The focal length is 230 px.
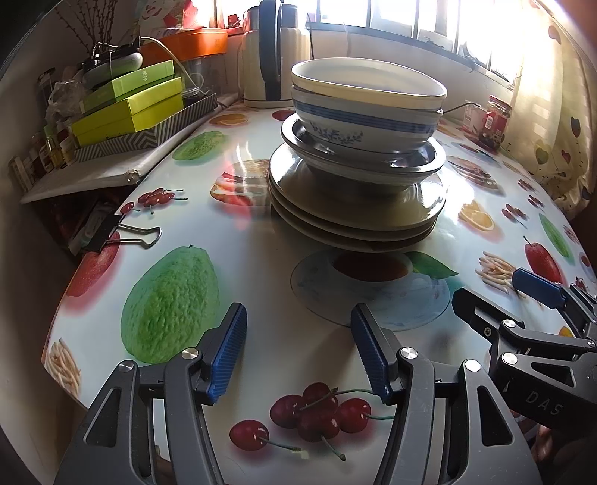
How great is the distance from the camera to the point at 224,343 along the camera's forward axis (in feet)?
0.27

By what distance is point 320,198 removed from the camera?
145mm

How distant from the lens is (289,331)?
120mm

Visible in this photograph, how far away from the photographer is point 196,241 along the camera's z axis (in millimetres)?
163

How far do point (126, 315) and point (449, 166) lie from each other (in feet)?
1.30

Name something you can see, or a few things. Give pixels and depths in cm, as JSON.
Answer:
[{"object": "steel dish", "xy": [391, 163], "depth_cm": 12.7}, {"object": "plates", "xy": [354, 212], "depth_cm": 13.6}]

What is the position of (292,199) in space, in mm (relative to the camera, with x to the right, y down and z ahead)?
(-3, -33, 144)

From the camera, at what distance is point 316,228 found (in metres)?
0.15

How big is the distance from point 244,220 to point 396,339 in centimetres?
13.9

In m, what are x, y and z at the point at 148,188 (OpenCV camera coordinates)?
(-0.169, -0.071, 0.215)

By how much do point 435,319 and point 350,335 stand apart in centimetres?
5.8

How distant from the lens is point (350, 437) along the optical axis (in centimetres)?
8.1

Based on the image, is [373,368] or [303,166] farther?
[303,166]

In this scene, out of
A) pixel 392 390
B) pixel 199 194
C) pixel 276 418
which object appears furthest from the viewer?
pixel 199 194

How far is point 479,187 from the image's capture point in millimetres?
226

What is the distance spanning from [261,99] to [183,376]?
0.47 m

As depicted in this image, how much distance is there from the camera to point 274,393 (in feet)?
0.32
